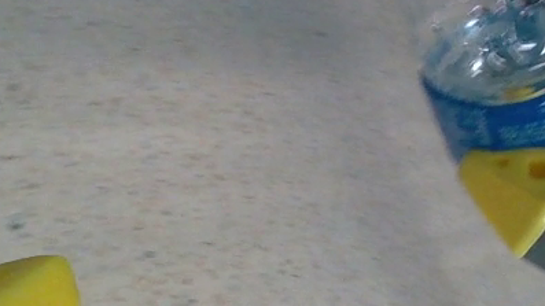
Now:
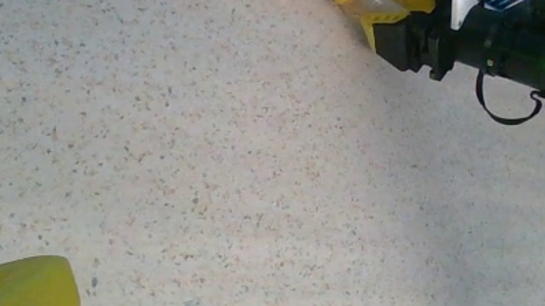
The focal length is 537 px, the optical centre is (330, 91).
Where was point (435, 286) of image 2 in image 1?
[356, 164]
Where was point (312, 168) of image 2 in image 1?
[184, 40]
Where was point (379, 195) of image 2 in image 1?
[278, 68]
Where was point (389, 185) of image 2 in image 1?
[289, 57]
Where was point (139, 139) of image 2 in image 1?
out of view
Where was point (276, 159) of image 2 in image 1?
[132, 31]
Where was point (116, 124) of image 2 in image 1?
out of view
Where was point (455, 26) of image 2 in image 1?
moved
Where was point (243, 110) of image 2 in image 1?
out of view
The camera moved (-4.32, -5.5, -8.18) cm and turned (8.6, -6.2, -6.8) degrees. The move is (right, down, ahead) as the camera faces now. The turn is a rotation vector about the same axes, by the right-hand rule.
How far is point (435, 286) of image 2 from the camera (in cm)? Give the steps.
Match in image 1: (356, 164)
Lens distortion: small
Without the rotation = (356, 164) rotated by (-8.6, 6.2, 6.8) degrees = (402, 256)
Shift in x = 402 - 435 = -33 px
Pixels from centre = 402 - 330 = 72 px
Depth = (focal length * move right - pixels from centre * move ahead) / shift = (537 * (-4.32) - 72 * (-8.18)) / (-33) = (-2319.84 - (-588.96)) / (-33) = -1730.88 / (-33) = 52.5 cm
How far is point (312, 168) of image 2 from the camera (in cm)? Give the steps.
Match in image 1: (184, 40)
Lens distortion: small
Without the rotation = (184, 40) rotated by (-8.6, 6.2, 6.8) degrees = (247, 108)
Shift in x = 247 - 312 = -65 px
Pixels from centre = 247 - 330 = -83 px
Depth = (focal length * move right - pixels from centre * move ahead) / shift = (537 * (-4.32) - (-83) * (-8.18)) / (-65) = (-2319.84 - 678.94) / (-65) = -2998.78 / (-65) = 46.1 cm
